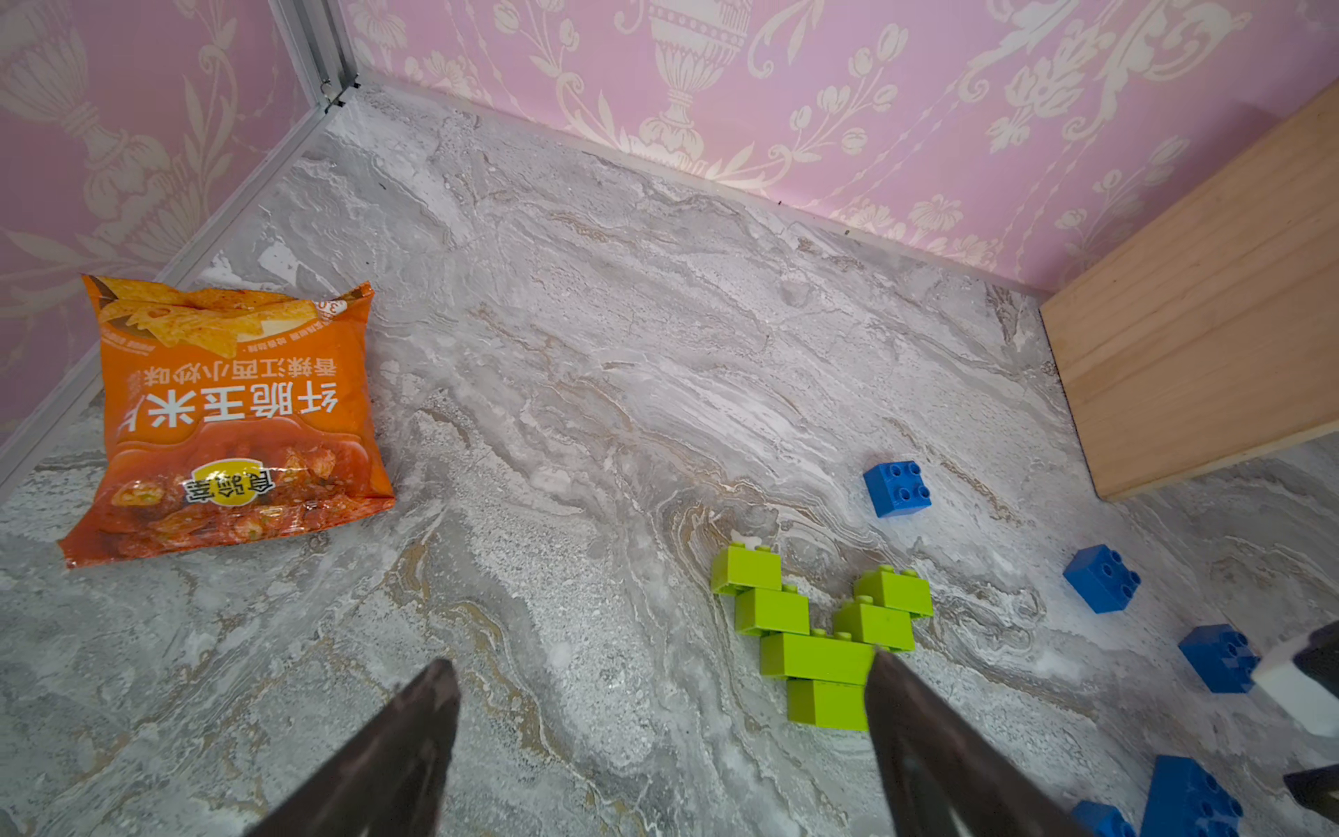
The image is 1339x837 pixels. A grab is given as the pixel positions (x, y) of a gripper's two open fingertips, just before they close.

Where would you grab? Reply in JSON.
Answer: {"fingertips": [[882, 531], [900, 458]]}

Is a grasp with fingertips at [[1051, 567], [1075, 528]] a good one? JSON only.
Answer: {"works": false, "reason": "misses"}

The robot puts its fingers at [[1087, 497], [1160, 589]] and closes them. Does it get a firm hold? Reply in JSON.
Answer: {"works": false, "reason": "misses"}

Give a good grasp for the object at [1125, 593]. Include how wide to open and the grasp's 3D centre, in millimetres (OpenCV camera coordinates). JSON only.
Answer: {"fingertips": [[1048, 534], [1139, 624]], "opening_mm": 77, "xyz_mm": [315, 116, 346]}

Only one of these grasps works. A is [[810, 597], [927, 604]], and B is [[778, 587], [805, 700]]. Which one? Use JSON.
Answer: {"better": "A", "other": "finger_hits_object"}

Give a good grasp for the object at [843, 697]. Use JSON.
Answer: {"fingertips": [[813, 614], [822, 752]]}

